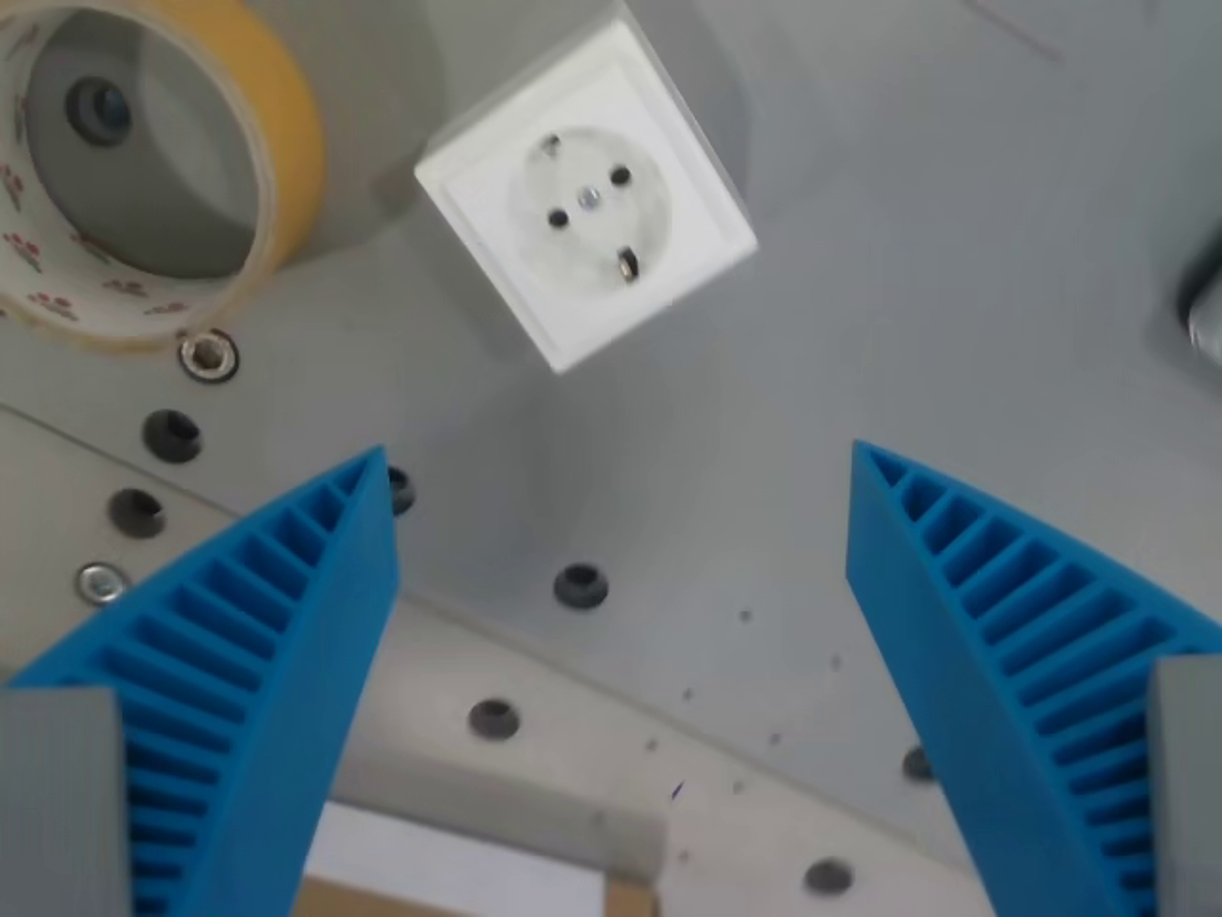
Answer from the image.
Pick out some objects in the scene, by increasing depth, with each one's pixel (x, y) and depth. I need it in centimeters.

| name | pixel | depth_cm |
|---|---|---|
| white power socket | [589, 193] | 29.5 |
| yellow tape roll | [52, 277] | 30.3 |

